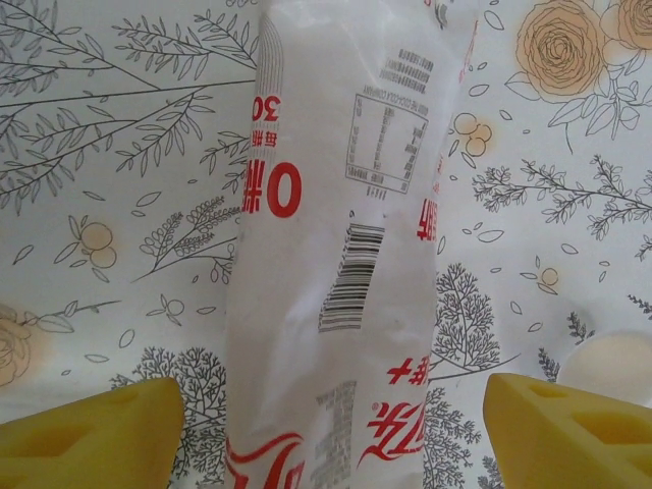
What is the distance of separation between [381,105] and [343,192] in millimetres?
24

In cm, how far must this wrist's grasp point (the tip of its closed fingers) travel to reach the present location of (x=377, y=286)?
3.2

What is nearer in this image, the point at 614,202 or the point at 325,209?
the point at 325,209

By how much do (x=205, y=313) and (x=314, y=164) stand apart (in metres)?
0.080

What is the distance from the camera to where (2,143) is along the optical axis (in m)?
0.133

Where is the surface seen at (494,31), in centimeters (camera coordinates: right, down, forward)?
(6.5, -8.4, 15.5)

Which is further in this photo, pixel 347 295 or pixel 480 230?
pixel 480 230

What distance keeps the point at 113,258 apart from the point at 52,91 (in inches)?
2.37

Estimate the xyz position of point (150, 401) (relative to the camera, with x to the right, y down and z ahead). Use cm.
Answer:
(-3.6, 3.2, 8.0)

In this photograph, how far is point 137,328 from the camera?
14.1 centimetres

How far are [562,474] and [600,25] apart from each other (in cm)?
17.7

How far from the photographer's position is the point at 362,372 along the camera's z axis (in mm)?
114

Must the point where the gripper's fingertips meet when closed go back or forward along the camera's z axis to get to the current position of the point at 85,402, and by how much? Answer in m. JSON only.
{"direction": "back", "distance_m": 0.017}

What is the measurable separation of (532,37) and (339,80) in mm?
112

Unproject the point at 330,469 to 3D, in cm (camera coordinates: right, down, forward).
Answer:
(0.0, 5.9, 10.4)

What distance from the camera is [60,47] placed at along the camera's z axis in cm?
13.4

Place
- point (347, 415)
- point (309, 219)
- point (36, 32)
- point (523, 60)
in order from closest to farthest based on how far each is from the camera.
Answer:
point (309, 219), point (347, 415), point (36, 32), point (523, 60)

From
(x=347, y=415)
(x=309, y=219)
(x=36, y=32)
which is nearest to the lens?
(x=309, y=219)

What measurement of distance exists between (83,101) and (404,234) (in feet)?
0.388

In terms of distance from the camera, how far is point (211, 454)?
14.7 cm

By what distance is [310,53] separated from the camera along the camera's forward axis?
0.295ft

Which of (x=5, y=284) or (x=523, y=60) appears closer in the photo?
(x=5, y=284)

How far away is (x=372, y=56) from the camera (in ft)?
0.310

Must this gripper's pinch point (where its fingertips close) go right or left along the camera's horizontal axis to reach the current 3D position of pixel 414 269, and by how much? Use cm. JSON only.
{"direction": "right", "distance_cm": 2.4}

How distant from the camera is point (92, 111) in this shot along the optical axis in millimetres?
136

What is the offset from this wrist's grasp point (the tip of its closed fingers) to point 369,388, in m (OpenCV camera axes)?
(0.011, 0.007, 0.023)

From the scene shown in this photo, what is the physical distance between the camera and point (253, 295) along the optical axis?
0.281 feet
